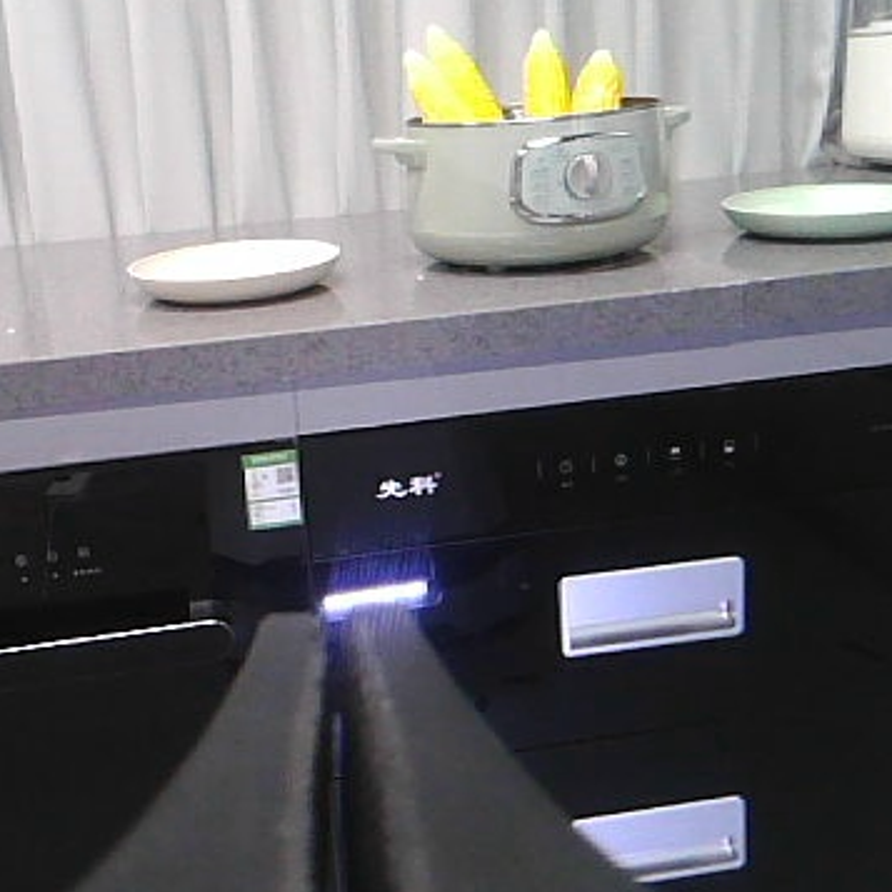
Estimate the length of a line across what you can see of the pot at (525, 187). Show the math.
True span ≈ 22.6 cm
Opposite edges: (409, 199), (665, 173)
Span in the image = √((665 - 409)² + (199 - 173)²) = 257 px
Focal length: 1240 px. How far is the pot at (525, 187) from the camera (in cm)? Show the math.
Depth = focal length × true span / span in the image = 1240 × 22.6 / 257 = 109.0 cm
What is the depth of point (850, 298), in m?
1.006
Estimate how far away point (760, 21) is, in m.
1.574
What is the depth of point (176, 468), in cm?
98.6
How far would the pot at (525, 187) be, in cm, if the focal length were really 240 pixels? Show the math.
Depth = focal length × true span / span in the image = 240 × 22.6 / 257 = 21.1 cm
